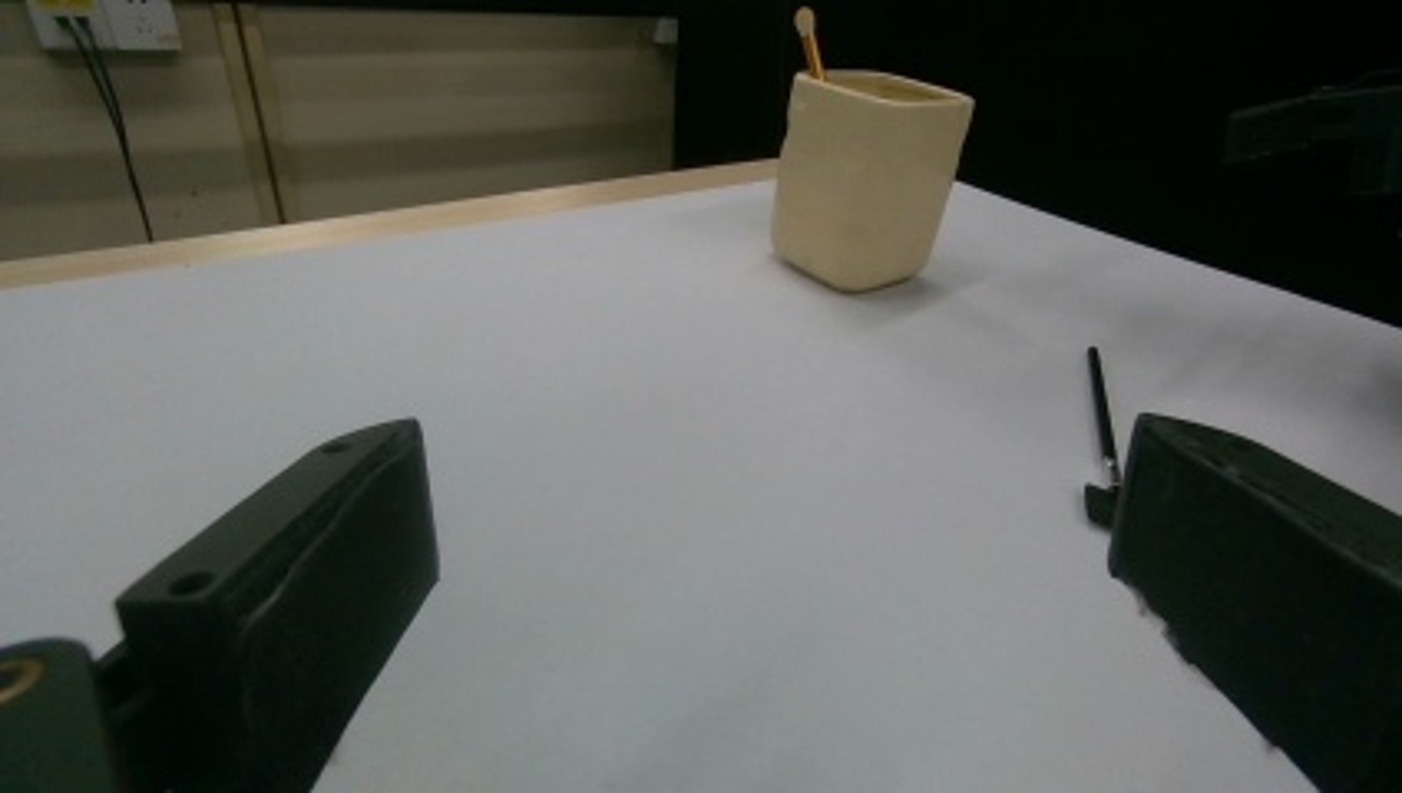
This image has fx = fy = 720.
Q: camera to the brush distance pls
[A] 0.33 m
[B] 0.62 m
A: [A] 0.33 m
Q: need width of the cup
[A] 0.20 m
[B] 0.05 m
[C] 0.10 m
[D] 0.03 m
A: [C] 0.10 m
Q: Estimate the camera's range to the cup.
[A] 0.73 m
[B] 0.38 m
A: [B] 0.38 m
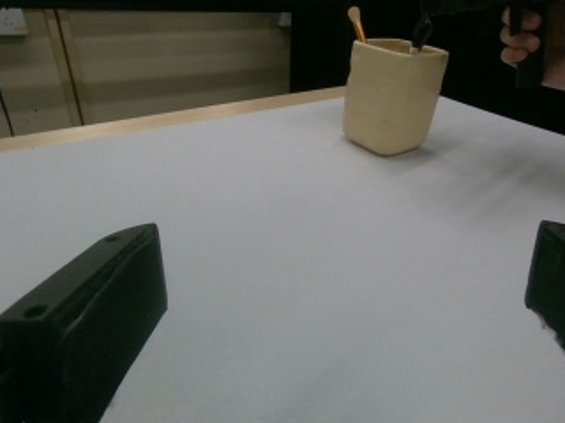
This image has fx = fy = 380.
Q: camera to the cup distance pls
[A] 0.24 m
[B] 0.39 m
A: [B] 0.39 m
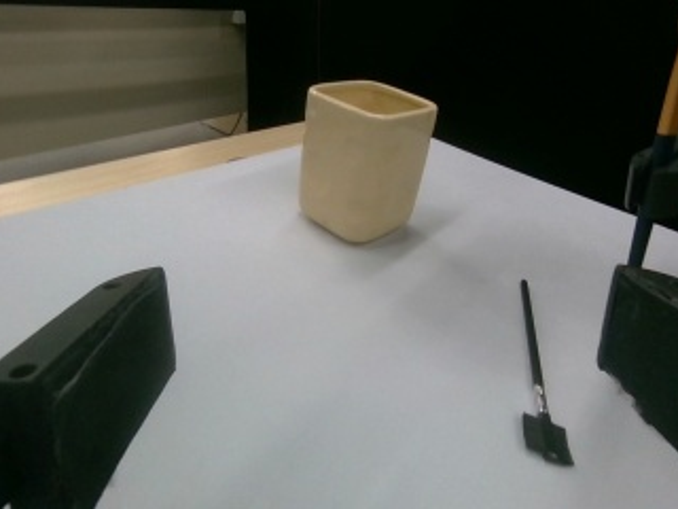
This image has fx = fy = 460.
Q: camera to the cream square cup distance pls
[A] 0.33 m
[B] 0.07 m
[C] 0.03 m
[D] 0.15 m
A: [A] 0.33 m
